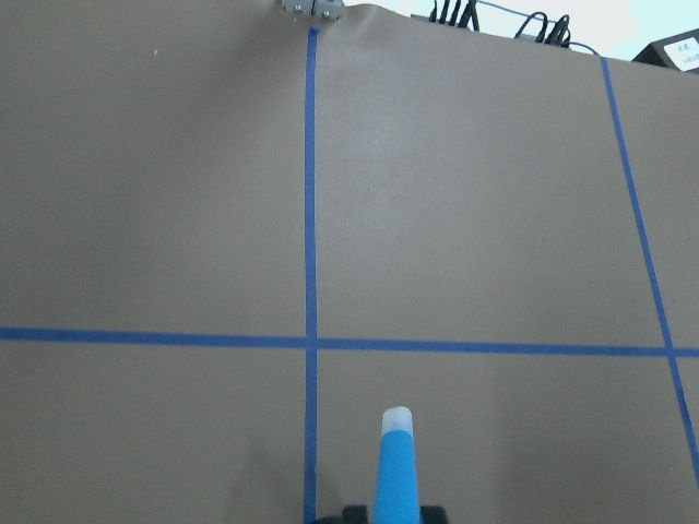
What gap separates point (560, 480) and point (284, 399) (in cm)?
26.7

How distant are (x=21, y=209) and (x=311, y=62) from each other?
0.326m

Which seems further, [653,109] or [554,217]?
[653,109]

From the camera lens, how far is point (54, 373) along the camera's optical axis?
1.295ft

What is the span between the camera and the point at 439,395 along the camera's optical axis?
1.525 feet

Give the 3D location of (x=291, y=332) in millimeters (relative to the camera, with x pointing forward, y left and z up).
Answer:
(452, 53, -65)

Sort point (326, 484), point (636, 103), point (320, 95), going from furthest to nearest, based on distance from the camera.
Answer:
point (636, 103) > point (320, 95) > point (326, 484)

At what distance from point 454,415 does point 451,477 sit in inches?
2.08

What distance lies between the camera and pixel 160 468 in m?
0.389

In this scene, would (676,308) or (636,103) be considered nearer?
(676,308)

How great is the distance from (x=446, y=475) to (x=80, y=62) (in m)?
0.522

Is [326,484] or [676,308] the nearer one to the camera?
[326,484]

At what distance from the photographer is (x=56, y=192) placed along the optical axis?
1.464 feet

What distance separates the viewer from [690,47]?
799 millimetres

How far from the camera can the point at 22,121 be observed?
0.461 m

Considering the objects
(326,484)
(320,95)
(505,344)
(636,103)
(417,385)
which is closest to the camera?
(326,484)

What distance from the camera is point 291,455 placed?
416mm

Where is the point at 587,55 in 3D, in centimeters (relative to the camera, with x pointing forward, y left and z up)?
(68.1, -32.1, 27.8)

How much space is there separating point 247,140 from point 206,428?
27.8 cm

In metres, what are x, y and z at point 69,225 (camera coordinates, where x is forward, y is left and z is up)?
(0.438, 0.244, 0.030)

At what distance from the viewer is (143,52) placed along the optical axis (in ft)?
1.695

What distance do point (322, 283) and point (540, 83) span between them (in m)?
0.400

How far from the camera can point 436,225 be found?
52.9 cm
